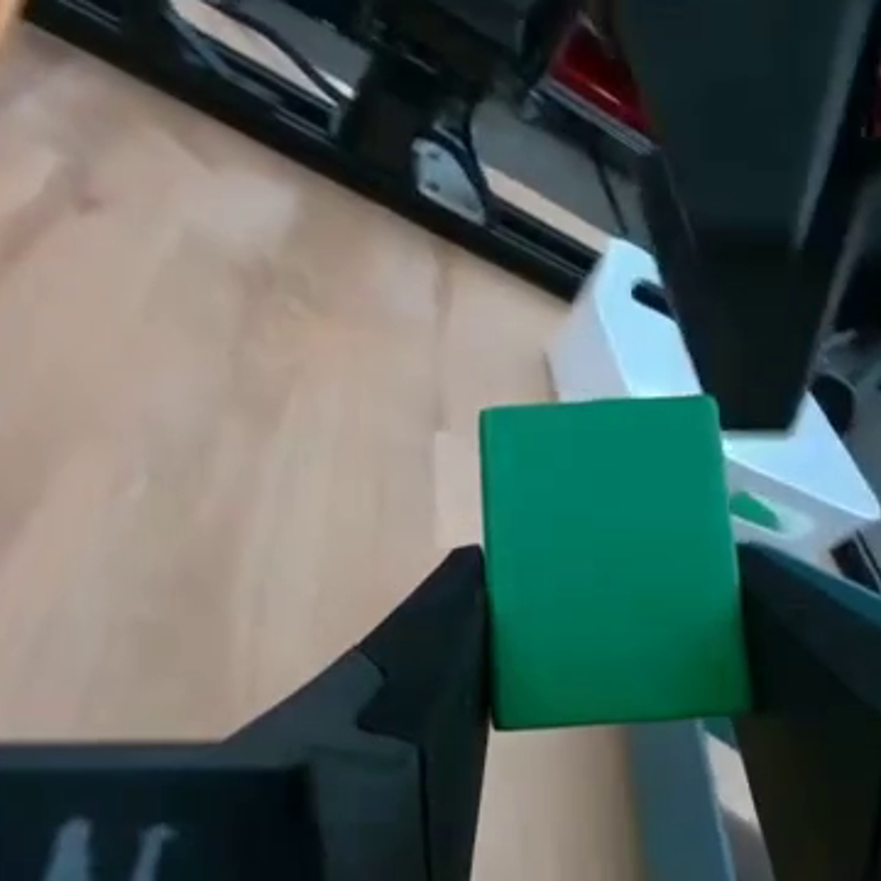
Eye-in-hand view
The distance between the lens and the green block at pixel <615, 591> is 90mm.
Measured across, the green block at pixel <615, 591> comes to 28mm.
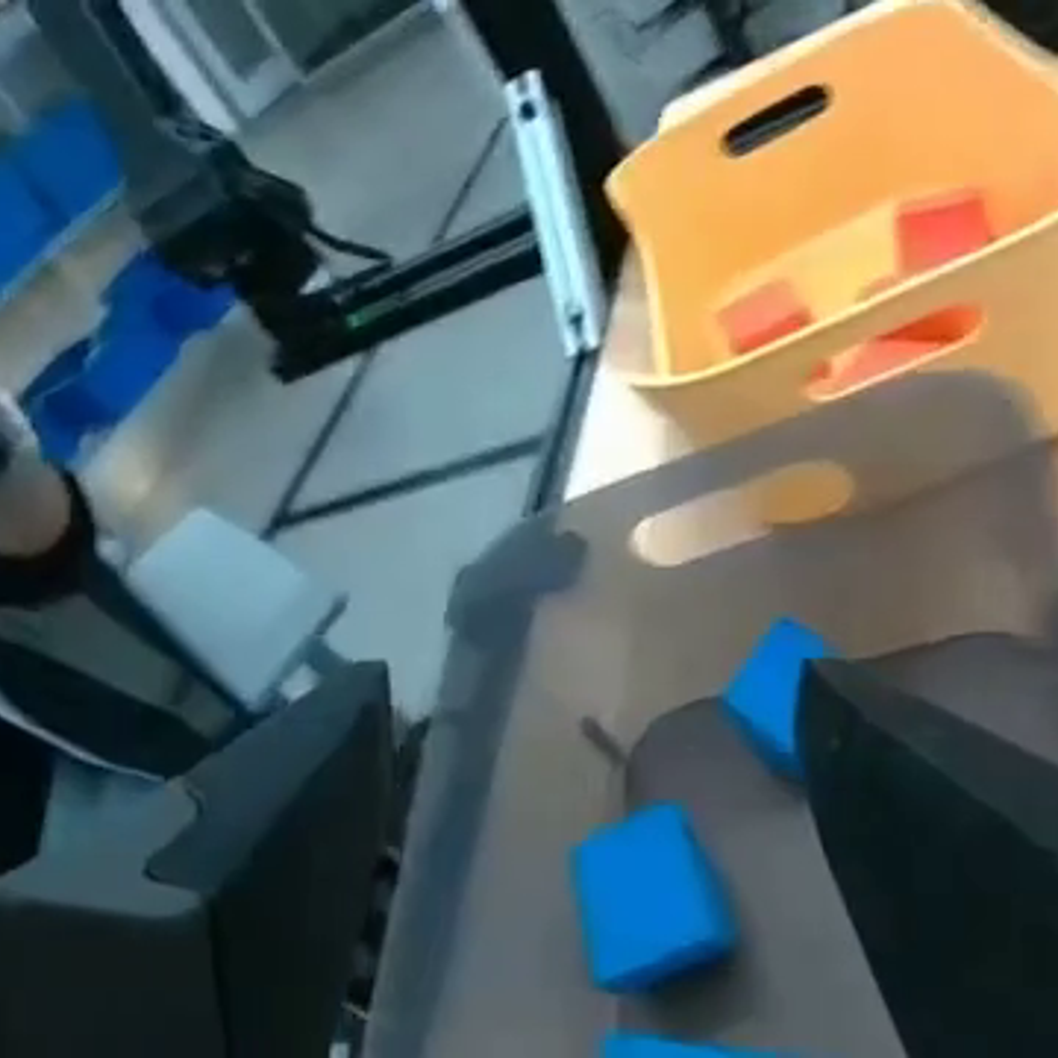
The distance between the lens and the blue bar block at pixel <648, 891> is 223mm.
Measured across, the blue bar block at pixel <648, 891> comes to 34mm.
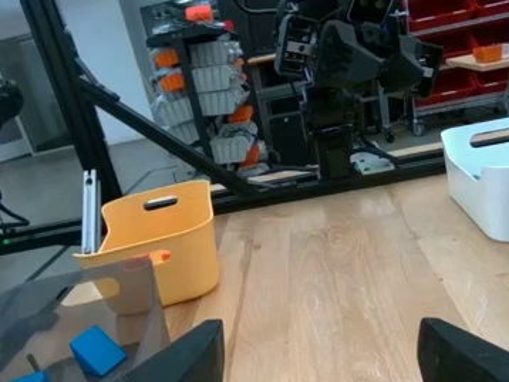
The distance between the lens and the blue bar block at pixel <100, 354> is 378mm.
